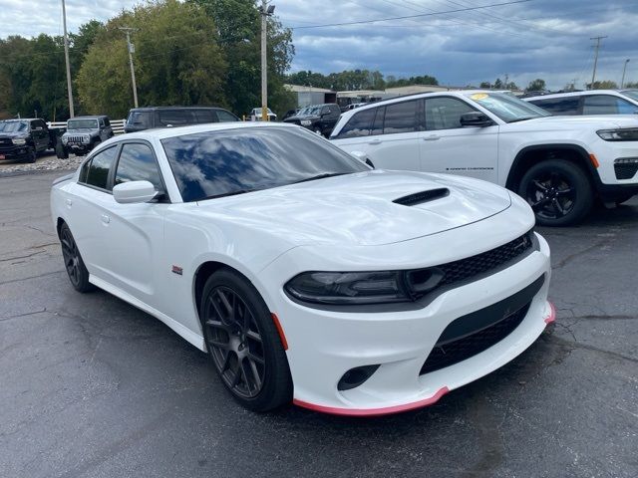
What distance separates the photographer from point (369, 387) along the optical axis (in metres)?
2.46

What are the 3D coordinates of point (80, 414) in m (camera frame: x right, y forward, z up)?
(-1.39, 3.12, -1.03)

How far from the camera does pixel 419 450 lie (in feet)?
8.37

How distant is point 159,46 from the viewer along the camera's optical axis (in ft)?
147

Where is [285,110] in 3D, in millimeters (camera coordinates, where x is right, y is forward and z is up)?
(-3415, 54625, 13201)

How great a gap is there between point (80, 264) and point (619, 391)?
454 centimetres

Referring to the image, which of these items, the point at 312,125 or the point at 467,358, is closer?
the point at 467,358

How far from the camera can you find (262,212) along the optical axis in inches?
118

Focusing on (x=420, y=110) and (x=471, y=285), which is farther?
(x=420, y=110)

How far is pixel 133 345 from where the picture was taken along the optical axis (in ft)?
13.2

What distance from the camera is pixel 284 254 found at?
8.46 feet

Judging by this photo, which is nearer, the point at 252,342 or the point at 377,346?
the point at 377,346

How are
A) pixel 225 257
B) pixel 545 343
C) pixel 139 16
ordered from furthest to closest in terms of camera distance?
pixel 139 16 → pixel 545 343 → pixel 225 257

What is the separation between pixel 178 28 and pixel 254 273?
4684 cm

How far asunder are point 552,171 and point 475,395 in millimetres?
4394

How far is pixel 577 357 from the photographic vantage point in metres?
3.30

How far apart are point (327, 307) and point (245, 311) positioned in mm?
591

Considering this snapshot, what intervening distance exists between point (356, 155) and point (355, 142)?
3582 millimetres

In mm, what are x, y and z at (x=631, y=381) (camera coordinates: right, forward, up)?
(1751, 2992, -801)

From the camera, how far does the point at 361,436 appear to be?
269 centimetres

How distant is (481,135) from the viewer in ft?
22.6

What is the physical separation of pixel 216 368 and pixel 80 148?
882 inches

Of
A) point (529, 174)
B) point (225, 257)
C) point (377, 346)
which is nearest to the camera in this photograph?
point (377, 346)
